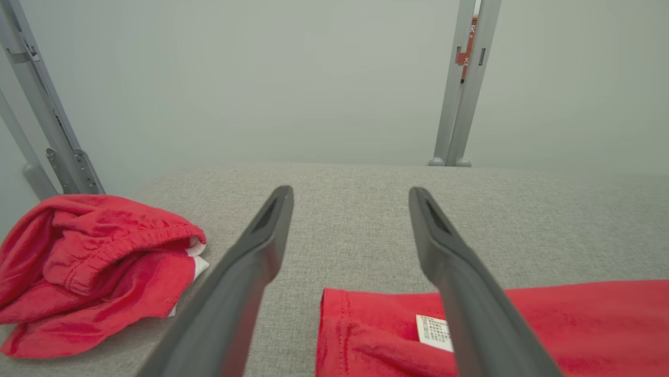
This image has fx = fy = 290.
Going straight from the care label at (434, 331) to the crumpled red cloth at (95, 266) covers 9.3 inches.
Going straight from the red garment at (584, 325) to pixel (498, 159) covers 23.6 inches.
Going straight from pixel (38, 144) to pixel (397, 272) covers 38.5 inches.
